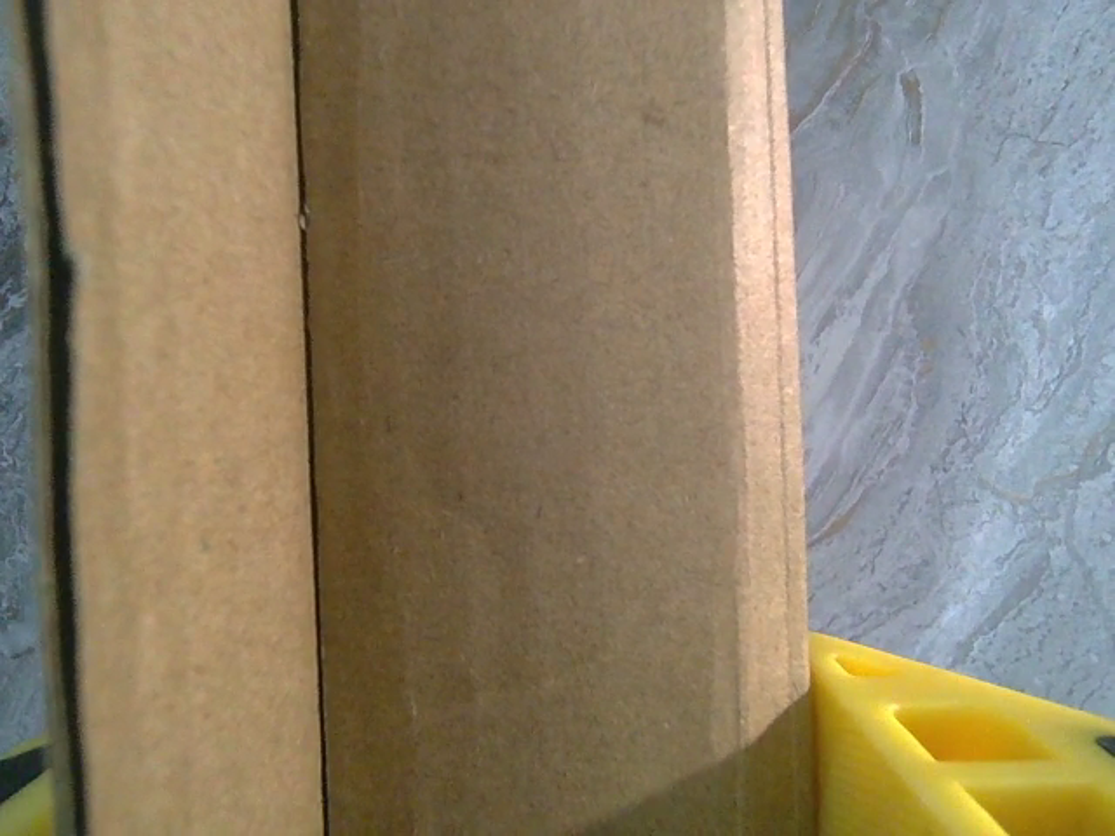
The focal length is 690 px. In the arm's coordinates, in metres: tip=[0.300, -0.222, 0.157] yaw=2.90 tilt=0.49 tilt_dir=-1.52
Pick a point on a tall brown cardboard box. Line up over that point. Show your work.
Tall brown cardboard box: pixel (420, 444)
Where the gripper would land: (575, 676)
Error right in the image ≈ -0.010 m
Error up in the image ≈ 0.032 m
Image right, in the arm's axes = (cos(yaw), sin(yaw)) = (cos(2.90), sin(2.90)) = (-0.971, 0.239)
Image up, in the arm's axes = (-sin(yaw), cos(yaw)) = (-0.239, -0.971)
Move = error right · image right + error up · image up = -0.010 · (-0.971, 0.239) + 0.032 · (-0.239, -0.971) = (0.002, -0.033) m
Goal = tip + move = (0.300, -0.222) + (0.002, -0.033) = (0.302, -0.255) m
Length of the move = √(0.002² + (-0.033)²) = 0.033 m
Lined up already (within 0.02 m)? 0.033 ≥ 0.02, so no
